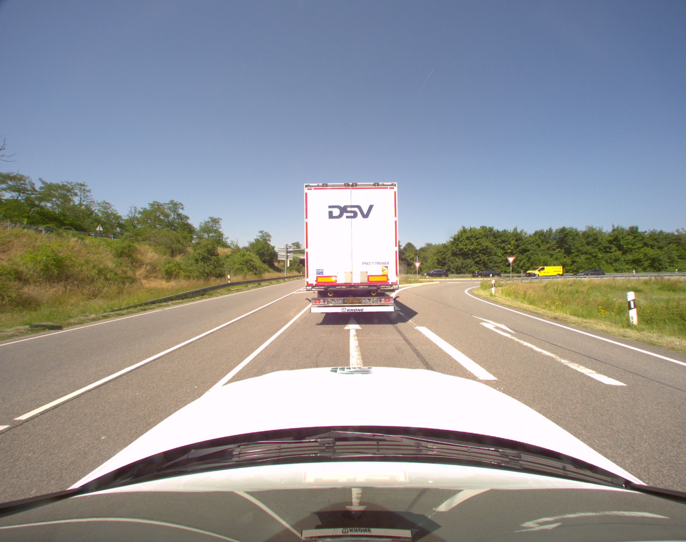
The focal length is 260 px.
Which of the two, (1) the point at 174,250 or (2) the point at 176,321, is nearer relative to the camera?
(2) the point at 176,321

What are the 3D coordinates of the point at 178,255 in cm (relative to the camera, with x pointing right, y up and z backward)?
(-1821, 148, -2761)

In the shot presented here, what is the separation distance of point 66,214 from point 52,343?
115 ft

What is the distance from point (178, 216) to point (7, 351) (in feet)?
227

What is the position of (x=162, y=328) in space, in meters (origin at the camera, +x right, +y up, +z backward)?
(-5.24, -1.64, -7.26)

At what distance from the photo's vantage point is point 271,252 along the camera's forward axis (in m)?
71.4

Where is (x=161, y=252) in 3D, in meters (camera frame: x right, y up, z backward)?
(-18.87, 1.73, -26.03)

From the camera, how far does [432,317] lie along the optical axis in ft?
27.1

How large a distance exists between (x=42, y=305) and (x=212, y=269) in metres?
16.3

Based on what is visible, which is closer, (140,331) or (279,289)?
(140,331)

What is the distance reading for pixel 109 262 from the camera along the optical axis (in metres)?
17.8

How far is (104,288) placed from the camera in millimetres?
14219

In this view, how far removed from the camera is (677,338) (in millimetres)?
6472

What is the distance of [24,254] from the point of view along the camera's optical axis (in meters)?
12.4

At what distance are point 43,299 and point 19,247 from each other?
6.10 m

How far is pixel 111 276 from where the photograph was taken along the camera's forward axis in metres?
15.3

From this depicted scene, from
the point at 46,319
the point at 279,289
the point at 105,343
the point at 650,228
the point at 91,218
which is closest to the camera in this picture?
the point at 105,343

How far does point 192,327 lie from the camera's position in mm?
7212

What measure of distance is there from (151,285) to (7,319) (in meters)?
8.70

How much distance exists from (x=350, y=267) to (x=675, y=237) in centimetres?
8105

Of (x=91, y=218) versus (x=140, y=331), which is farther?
(x=91, y=218)

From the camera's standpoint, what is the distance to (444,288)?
22870 millimetres

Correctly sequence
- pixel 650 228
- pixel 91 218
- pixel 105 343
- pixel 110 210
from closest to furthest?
pixel 105 343 < pixel 91 218 < pixel 110 210 < pixel 650 228
